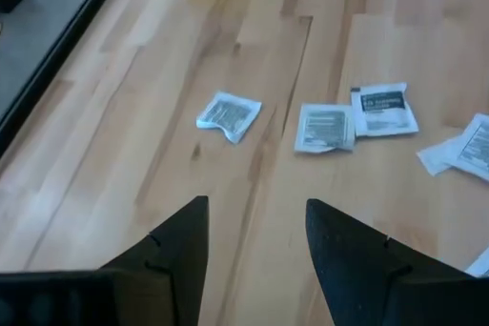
Check whether the square white packet at [326, 126] measures more than 2.1 centimetres from side to side. Return a boolean.
true
How far back from the lens is the square white packet at [326, 126]?
28.7 centimetres
